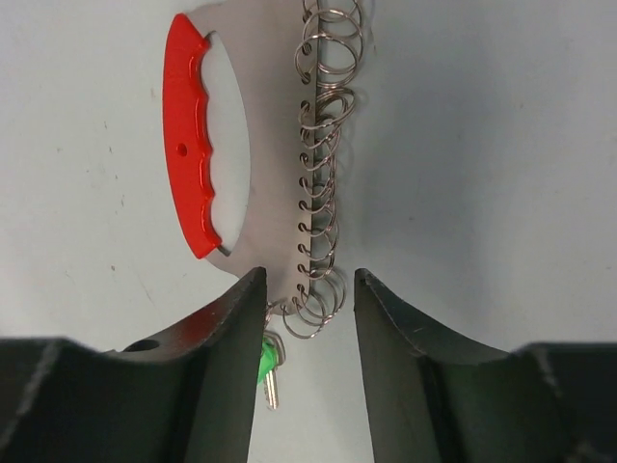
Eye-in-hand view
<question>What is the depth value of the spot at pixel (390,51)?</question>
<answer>5.1 inches</answer>
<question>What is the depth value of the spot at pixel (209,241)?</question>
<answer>7.9 inches</answer>
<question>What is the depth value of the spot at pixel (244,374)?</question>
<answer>3.8 inches</answer>
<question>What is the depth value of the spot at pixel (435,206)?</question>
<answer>5.5 inches</answer>
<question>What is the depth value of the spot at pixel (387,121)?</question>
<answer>5.5 inches</answer>
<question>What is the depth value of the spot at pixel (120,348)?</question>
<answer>11.9 inches</answer>
